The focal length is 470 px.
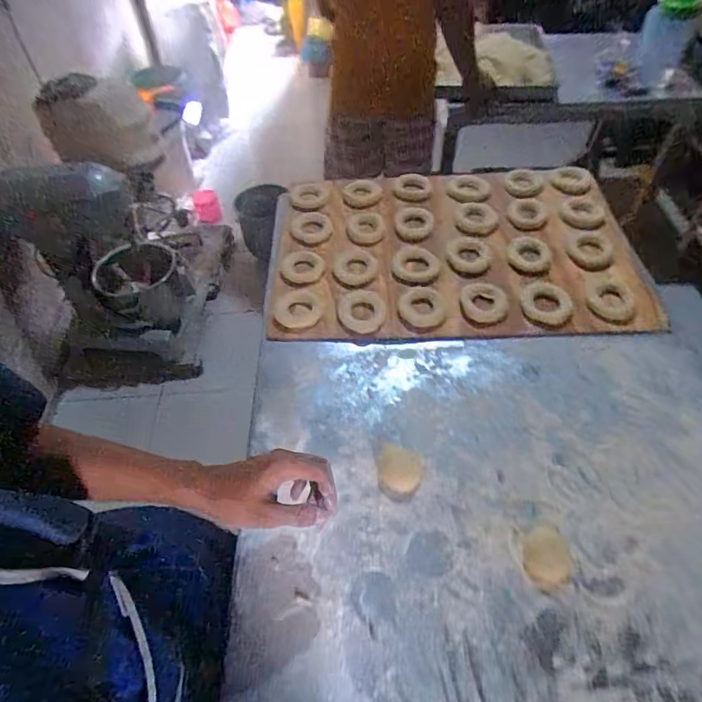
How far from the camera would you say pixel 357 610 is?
48.1 centimetres

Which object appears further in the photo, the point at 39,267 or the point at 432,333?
the point at 39,267

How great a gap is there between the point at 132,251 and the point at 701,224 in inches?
86.22

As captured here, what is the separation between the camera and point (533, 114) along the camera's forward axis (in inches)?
65.85

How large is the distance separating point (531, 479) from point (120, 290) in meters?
1.717

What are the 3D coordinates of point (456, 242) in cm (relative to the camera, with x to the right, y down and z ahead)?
(18.2, -18.8, 81.3)

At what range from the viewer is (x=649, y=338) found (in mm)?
679

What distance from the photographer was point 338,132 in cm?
189.2

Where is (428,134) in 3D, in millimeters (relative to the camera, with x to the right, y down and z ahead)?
(287, -798, 1733)

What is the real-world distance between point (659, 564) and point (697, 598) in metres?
0.041

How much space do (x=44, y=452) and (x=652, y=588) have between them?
0.607 metres

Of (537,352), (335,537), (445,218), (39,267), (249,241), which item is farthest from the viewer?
(249,241)

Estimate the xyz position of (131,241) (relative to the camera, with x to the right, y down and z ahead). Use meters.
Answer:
(-0.862, -0.432, 1.844)

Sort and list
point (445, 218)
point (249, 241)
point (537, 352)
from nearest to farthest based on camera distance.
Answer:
point (537, 352), point (445, 218), point (249, 241)

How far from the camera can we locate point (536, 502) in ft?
1.779

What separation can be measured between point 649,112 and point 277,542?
1.944 metres

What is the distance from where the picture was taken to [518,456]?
58.2cm

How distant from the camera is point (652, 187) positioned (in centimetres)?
190.7

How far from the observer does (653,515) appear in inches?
20.81

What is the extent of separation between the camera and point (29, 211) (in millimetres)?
1758

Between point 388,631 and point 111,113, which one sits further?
point 111,113

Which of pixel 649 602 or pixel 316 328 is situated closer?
pixel 649 602

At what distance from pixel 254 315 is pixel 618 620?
180.0cm
